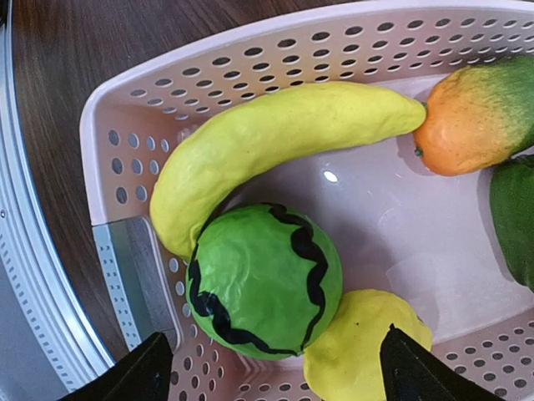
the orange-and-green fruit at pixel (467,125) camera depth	11.5 centimeters
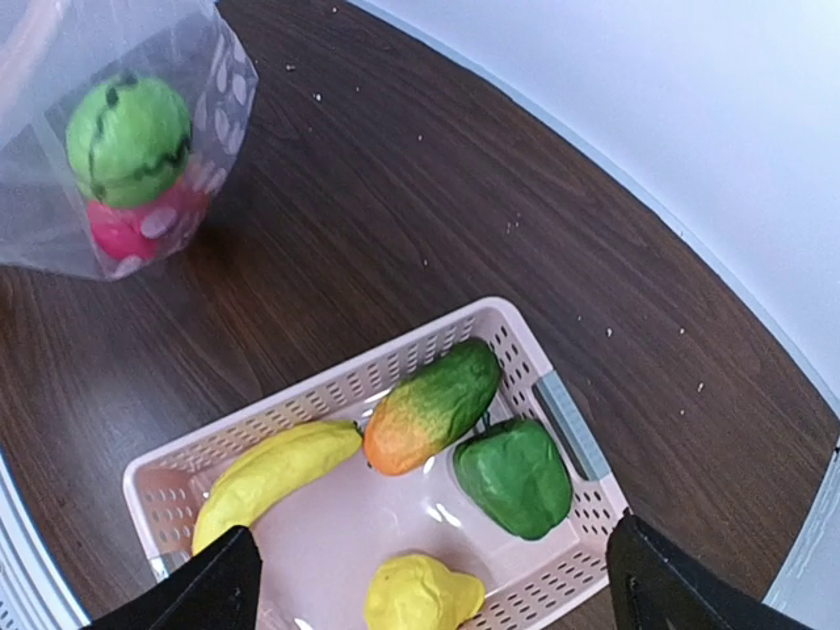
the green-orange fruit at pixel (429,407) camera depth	29.6 centimeters
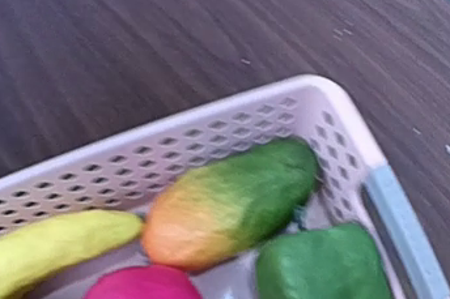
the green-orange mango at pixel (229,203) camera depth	24.5 centimeters
